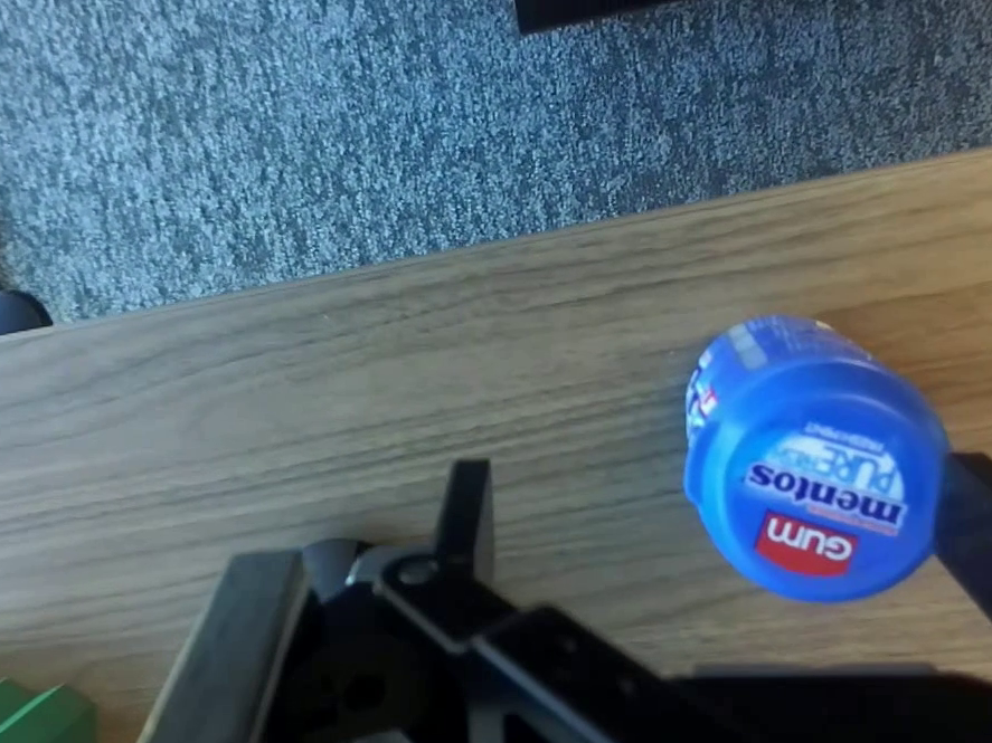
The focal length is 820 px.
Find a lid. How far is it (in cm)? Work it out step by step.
Position in the image: (818, 454)
Edges: (795, 598), (831, 362)
Span in pixels = √((831 − 795)² + (598 − 362)²) = 239 px
Actual span ≈ 5.2 cm
Depth = focal length × actual span ÷ span in pixels = 820 × 5.2 ÷ 239 = 17.8 cm
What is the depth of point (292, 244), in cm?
105.3
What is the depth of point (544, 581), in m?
0.298
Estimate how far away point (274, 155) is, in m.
1.034
